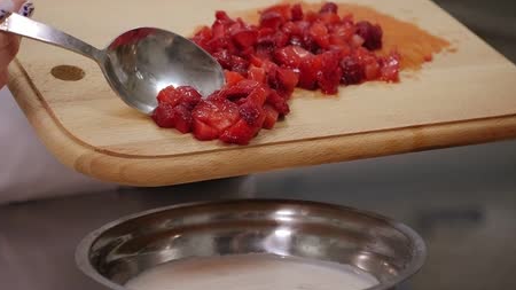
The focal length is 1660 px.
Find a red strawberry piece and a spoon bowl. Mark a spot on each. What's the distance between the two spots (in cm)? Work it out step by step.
Red strawberry piece: at (217, 114), depth ≈ 106.2 cm
Spoon bowl: at (158, 67), depth ≈ 112.9 cm
Offset across the image ≈ 5.2 cm
Depth offset = 112.9 - 106.2 = 6.7 cm
Straight-line distance = √(offset across the image² + depth offset²) = √(5.2² + 6.7²) = 8.5 cm
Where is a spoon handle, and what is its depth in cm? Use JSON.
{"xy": [47, 36], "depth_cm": 102.8}
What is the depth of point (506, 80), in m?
1.17
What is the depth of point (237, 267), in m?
1.01
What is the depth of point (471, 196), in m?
1.23
